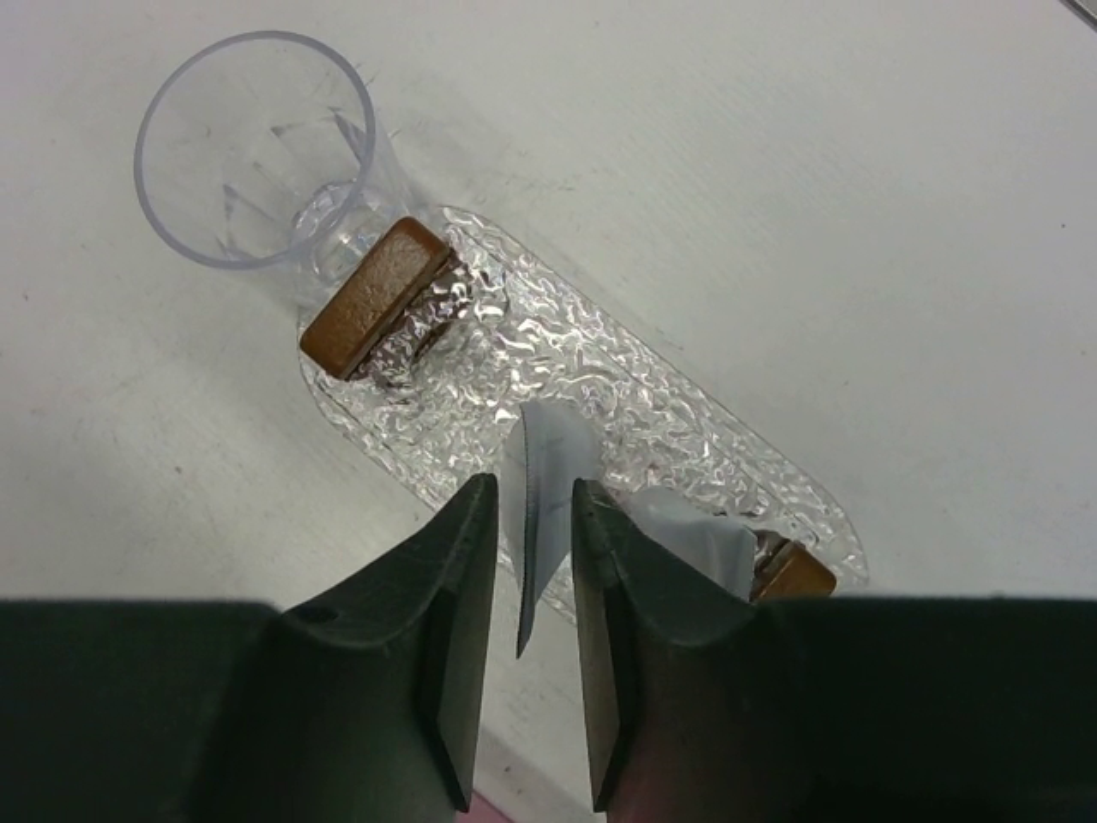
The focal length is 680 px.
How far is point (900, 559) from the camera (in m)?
0.30
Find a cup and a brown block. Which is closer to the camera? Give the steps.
Cup: pixel (264, 163), depth ≈ 27.3 cm
Brown block: pixel (401, 264), depth ≈ 22.4 cm
Comparison: 22.4 < 27.3
Closer: brown block
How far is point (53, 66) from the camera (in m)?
0.32
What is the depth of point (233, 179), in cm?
26.2
